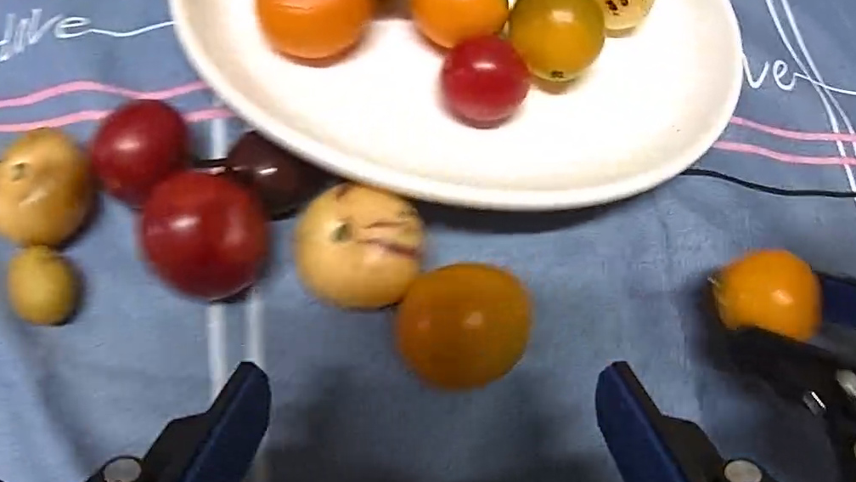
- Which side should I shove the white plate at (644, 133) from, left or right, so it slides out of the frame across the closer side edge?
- Left
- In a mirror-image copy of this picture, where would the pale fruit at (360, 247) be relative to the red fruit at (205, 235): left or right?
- Left
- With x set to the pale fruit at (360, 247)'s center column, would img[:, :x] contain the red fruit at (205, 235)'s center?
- Yes
